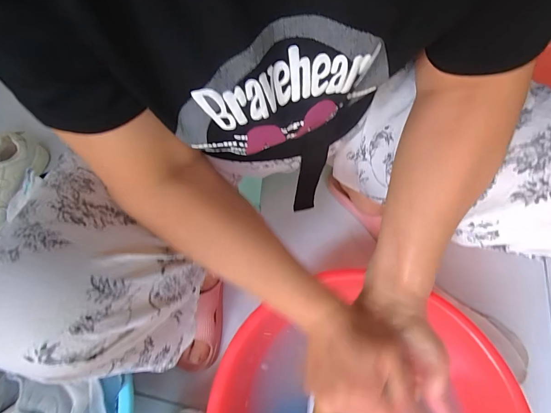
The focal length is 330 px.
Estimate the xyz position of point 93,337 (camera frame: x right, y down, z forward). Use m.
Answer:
(-0.128, 0.092, 0.228)

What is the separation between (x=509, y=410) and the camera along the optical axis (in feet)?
1.491

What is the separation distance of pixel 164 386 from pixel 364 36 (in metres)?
0.621

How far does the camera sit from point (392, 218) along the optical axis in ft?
1.067

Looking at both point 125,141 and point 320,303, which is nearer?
point 125,141

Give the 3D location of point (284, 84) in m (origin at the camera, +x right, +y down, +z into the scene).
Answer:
(0.006, -0.084, 0.227)

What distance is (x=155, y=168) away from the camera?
0.826ft

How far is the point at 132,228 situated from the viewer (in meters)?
0.276

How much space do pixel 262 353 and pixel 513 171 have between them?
436 millimetres

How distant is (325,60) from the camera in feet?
0.714

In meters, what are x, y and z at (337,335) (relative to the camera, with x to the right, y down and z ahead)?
(0.054, 0.113, 0.295)

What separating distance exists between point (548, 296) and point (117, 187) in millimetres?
761

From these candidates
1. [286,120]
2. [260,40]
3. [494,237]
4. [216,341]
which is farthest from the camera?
[216,341]

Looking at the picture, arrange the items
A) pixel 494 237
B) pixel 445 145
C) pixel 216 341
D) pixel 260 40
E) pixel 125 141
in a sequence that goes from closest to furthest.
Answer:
pixel 260 40
pixel 125 141
pixel 445 145
pixel 494 237
pixel 216 341

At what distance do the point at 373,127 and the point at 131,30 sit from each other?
295 millimetres

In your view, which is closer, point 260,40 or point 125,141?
point 260,40

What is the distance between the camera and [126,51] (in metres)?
0.168

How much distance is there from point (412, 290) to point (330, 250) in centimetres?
37.1

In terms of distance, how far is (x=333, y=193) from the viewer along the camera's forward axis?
2.301ft

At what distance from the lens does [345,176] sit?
467 millimetres

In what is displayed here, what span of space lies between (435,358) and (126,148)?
315 mm

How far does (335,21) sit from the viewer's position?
0.198 meters
